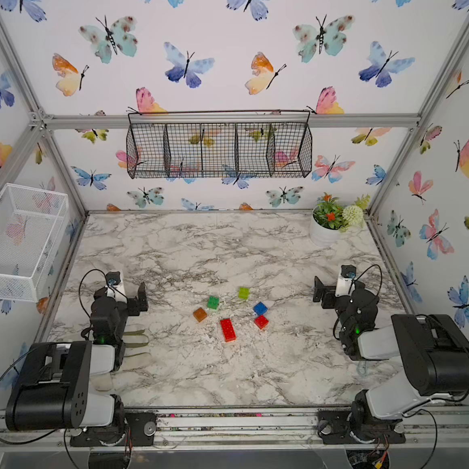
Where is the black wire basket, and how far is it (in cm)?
(255, 142), 100.4 cm
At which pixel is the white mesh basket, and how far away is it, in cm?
(16, 242), 88.0 cm
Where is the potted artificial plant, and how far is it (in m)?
(329, 219), 1.004 m
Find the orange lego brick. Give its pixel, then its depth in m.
(199, 314), 0.937 m
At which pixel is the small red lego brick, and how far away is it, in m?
(261, 321), 0.922 m
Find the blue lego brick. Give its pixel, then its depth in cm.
(259, 308), 95.2 cm
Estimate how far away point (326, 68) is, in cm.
85.8
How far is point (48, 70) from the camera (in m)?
0.86
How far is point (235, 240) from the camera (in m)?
1.15
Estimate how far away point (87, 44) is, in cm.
80.5
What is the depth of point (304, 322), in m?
0.94
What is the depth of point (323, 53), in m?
0.83
